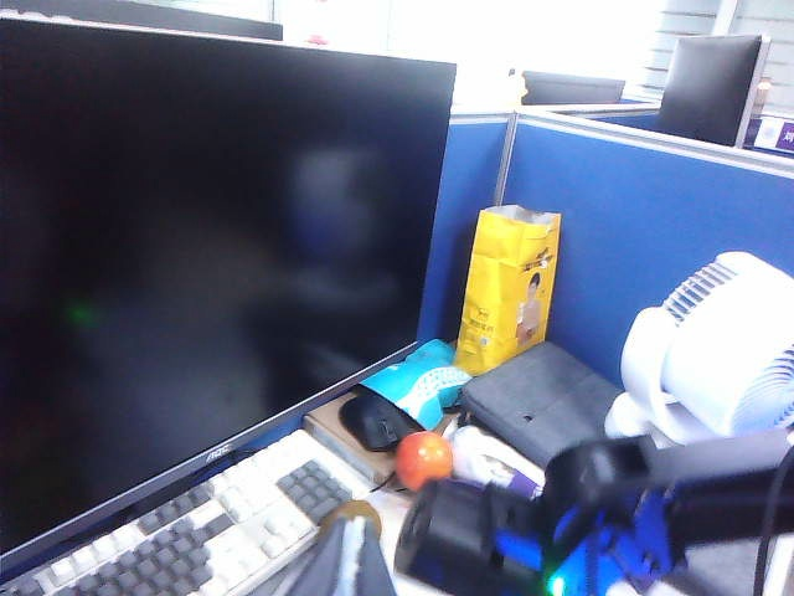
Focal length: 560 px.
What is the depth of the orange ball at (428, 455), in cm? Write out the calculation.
Real size ≈ 7.5 cm
Edge pixels: (396, 470), (449, 446)
Apparent size = √((449 - 396)² + (470 - 446)²) = 58 px
Distance = focal length · real size / apparent size = 560 · 7.5 / 58 = 72.4 cm
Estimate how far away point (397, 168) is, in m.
0.581
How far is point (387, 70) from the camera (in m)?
0.517
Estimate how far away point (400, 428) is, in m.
0.787
